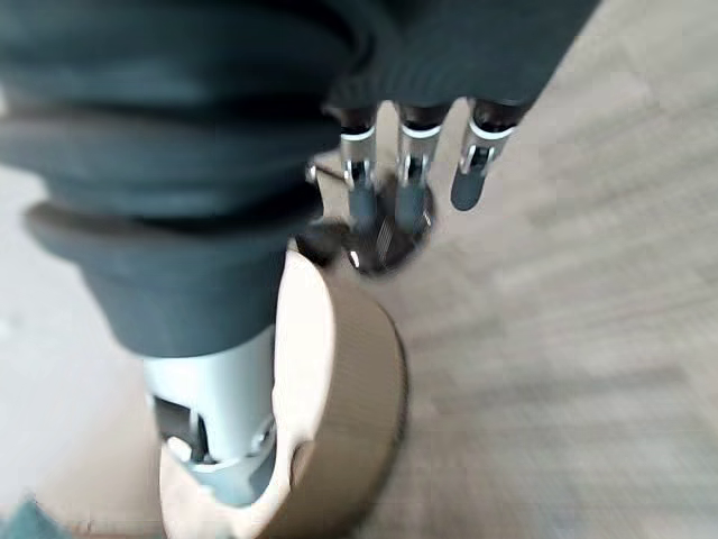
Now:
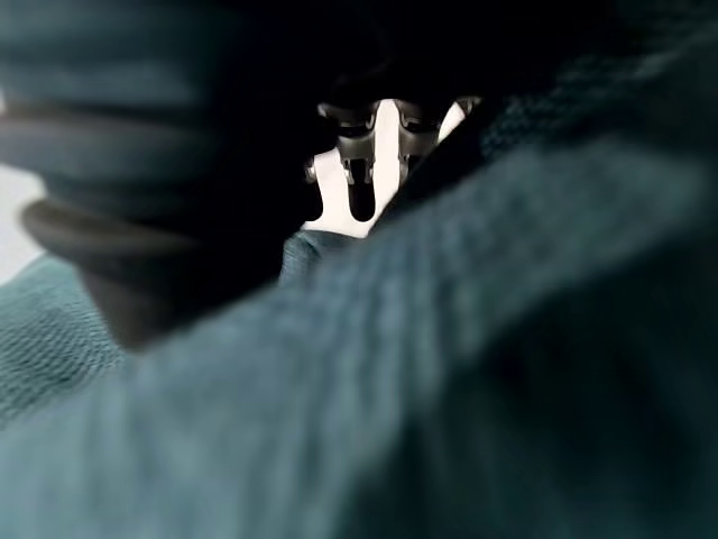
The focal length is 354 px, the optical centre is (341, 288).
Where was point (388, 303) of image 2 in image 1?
out of view
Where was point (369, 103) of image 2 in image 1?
on the gripper
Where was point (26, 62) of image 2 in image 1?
on the gripper
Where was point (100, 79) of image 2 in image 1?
on the gripper
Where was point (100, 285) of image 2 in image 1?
on the gripper
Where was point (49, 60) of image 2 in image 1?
on the gripper
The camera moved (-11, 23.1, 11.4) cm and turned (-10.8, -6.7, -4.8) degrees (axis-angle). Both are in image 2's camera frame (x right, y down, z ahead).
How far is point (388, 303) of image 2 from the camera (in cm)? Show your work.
In image 1: out of view, so can't triangulate
Depth by eye ~ 5.9 cm
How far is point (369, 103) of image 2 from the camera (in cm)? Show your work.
In image 1: it moves with the camera, so can't triangulate
Depth by eye ~ 7.5 cm
